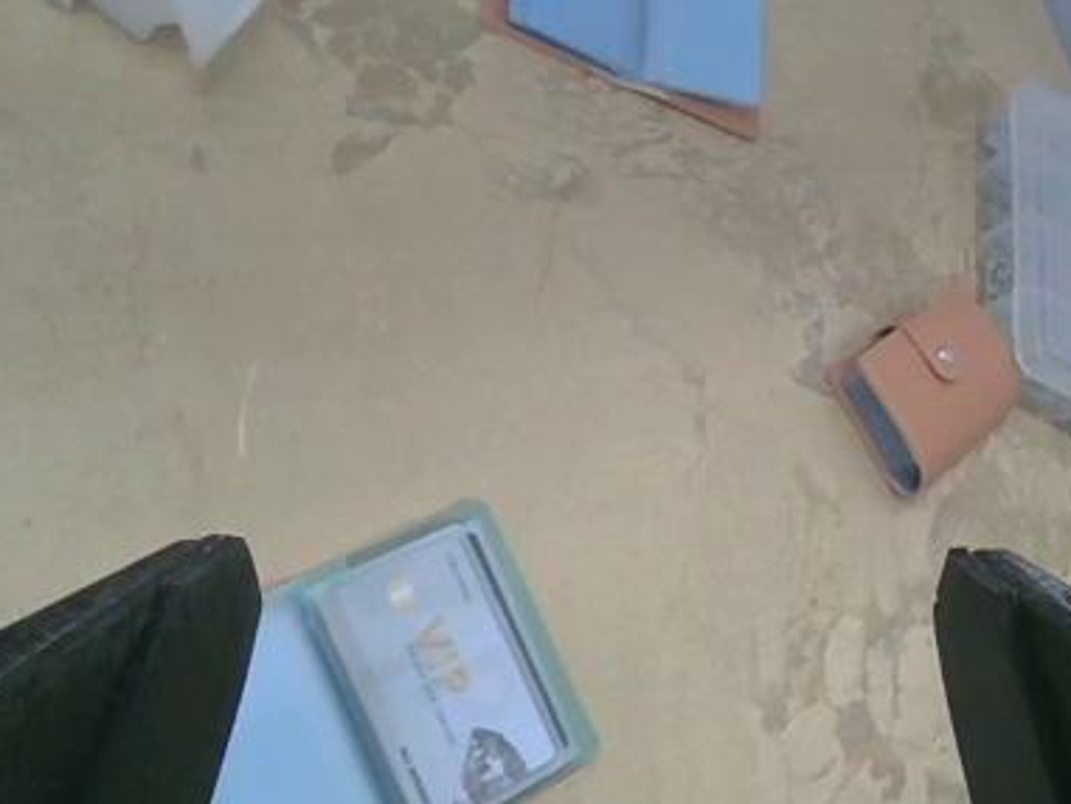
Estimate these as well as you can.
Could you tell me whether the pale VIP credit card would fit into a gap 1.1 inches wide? Nope
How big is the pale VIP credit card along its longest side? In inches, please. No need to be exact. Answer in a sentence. That's around 4 inches.
